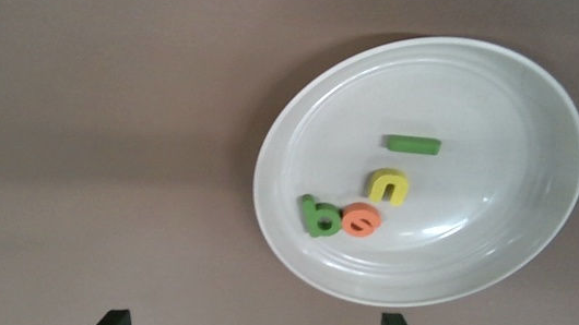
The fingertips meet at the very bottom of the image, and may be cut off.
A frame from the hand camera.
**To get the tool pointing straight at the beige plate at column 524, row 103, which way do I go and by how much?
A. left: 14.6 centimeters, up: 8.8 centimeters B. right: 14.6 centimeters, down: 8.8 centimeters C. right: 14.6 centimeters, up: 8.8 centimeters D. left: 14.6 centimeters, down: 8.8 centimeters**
C

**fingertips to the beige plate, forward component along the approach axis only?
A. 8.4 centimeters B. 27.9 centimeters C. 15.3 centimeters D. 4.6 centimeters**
A

